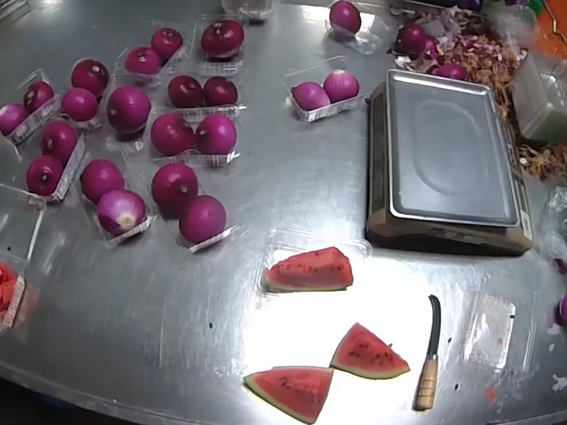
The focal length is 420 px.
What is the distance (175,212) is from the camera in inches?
28.51

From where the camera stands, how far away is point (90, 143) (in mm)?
796

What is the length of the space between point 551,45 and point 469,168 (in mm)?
579

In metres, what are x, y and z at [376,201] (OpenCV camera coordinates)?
(0.167, -0.017, 0.738)

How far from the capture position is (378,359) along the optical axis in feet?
2.014

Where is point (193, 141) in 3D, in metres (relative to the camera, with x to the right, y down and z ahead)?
(-0.172, -0.131, 0.777)

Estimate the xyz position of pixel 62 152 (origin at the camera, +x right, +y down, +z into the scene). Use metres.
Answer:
(-0.428, -0.099, 0.719)

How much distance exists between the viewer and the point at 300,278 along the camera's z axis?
0.661m

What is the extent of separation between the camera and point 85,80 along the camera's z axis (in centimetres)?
79.7

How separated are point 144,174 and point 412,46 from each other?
71.6cm

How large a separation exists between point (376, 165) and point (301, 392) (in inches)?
16.77

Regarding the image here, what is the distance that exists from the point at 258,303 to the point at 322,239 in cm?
16.2

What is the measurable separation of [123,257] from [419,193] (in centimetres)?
53.1

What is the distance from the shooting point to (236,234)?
745 mm

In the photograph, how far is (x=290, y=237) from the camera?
2.451 ft

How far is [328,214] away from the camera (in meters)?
0.773

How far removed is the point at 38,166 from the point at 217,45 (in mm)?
484

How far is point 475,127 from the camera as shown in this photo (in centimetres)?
75.7
